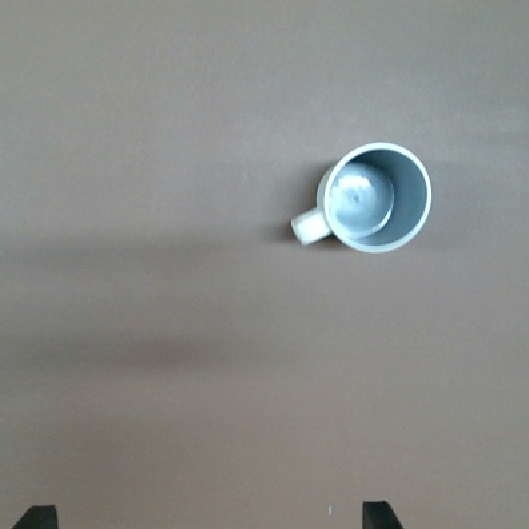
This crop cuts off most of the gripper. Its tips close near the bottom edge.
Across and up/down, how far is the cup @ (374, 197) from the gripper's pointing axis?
right 0.133 m, up 0.139 m

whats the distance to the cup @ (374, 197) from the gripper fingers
0.386 m

